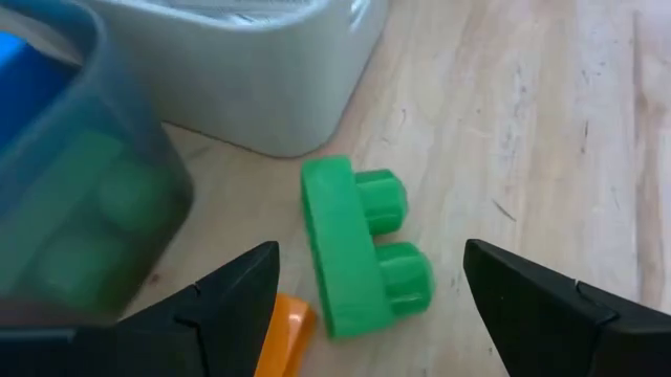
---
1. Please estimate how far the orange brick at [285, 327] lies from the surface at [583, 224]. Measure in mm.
around 140 mm
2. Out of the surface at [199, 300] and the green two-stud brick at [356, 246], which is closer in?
the surface at [199, 300]
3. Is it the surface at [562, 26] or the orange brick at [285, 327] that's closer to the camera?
the orange brick at [285, 327]
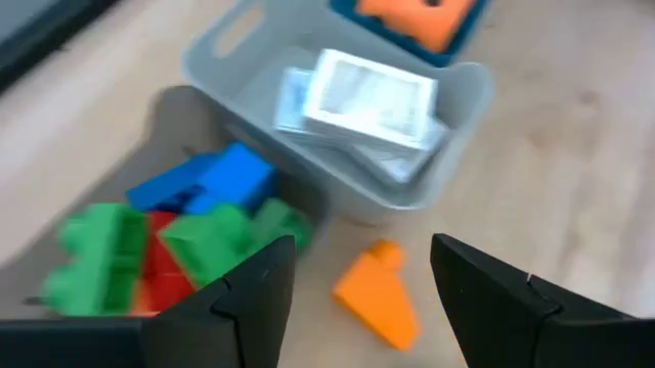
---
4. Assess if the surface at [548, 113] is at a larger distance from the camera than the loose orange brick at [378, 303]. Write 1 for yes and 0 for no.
1
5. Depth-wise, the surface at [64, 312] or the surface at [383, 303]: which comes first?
the surface at [64, 312]
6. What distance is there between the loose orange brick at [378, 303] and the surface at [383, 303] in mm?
around 4 mm
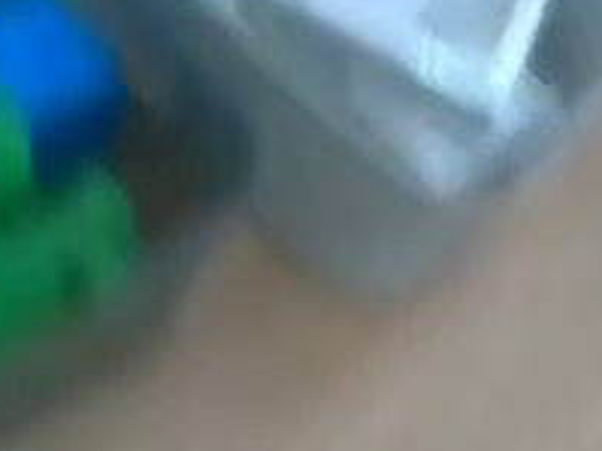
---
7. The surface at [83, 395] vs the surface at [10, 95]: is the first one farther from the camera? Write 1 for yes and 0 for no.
1
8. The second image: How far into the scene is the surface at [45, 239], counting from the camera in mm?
around 253 mm
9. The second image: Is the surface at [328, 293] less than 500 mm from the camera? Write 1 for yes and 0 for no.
1
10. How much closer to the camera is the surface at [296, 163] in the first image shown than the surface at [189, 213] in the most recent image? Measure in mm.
154 mm
